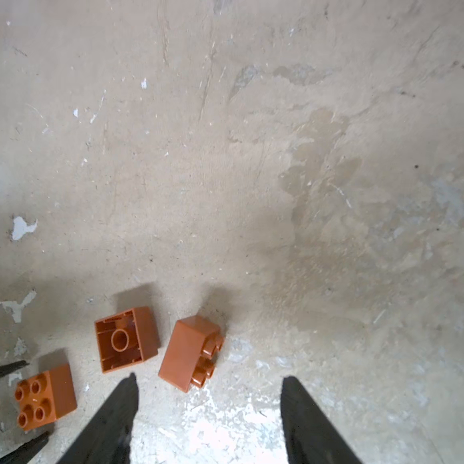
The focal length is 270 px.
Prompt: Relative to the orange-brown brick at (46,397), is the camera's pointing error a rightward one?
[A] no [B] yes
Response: [B]

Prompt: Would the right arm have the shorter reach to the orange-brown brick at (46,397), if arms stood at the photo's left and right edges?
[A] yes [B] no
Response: [B]

